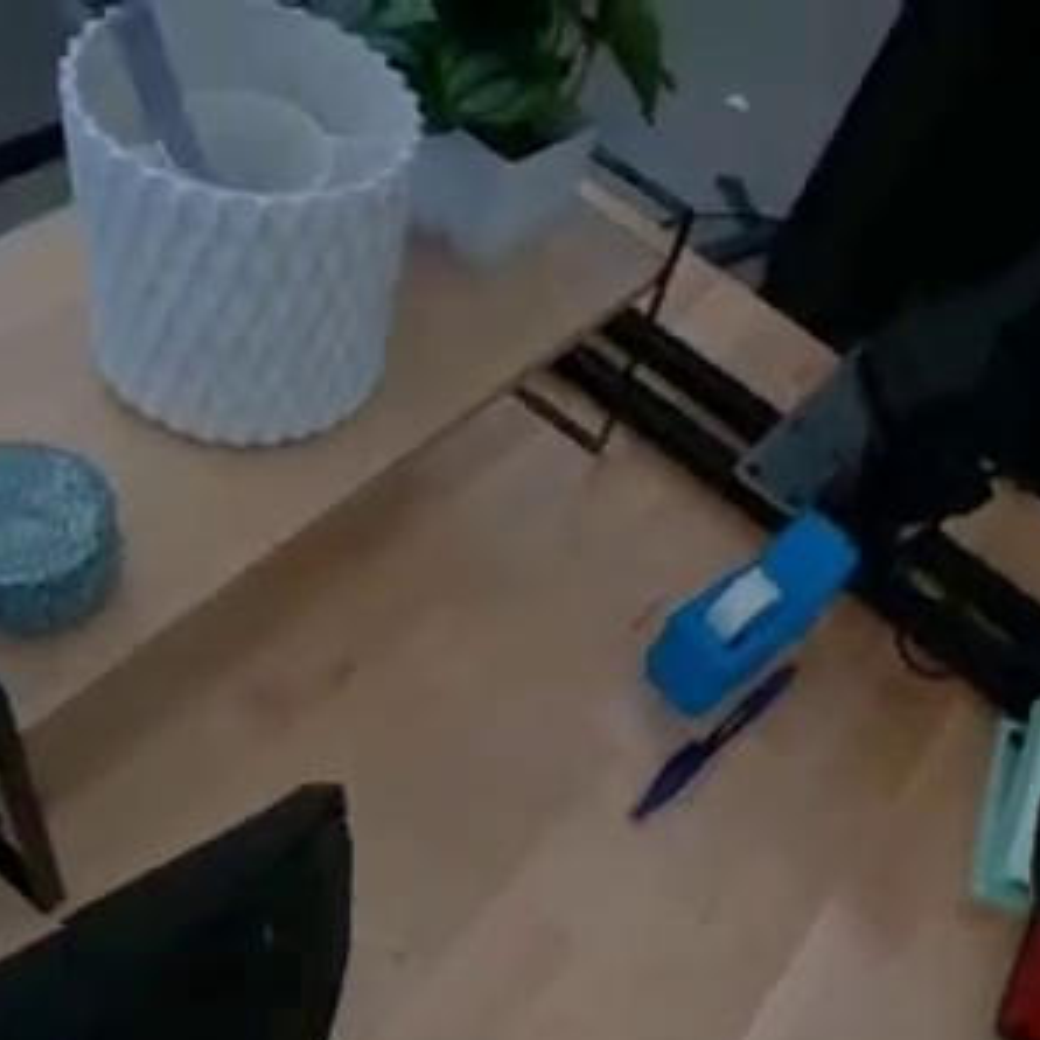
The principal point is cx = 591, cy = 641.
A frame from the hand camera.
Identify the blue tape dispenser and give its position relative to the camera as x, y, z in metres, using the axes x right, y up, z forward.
(0.075, 0.007, 0.591)
